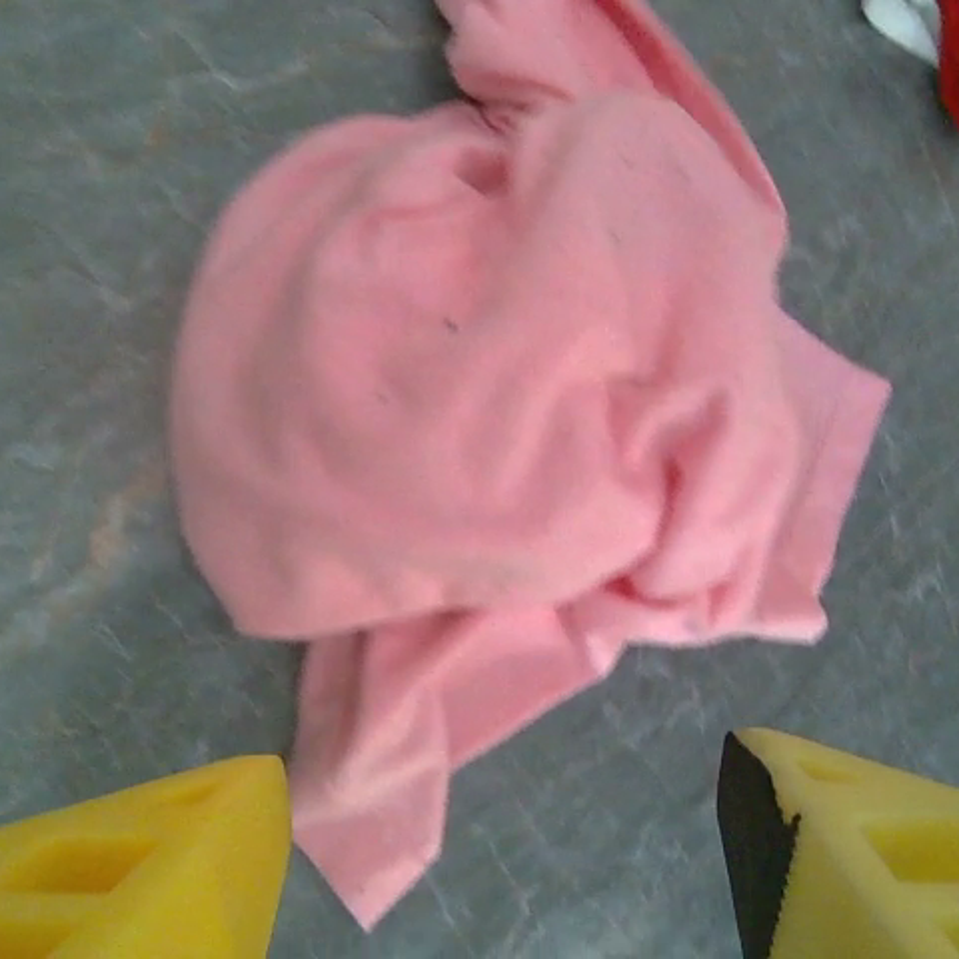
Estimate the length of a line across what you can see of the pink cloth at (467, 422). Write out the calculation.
Physical size ≈ 18.8 cm
Opposite edges: (214, 587), (784, 218)
Size in the image = sqrt((784 - 214)^2 + (587 - 218)^2) = 679 px
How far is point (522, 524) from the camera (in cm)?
19.0
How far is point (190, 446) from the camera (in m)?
0.193
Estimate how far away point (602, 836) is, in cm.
25.4
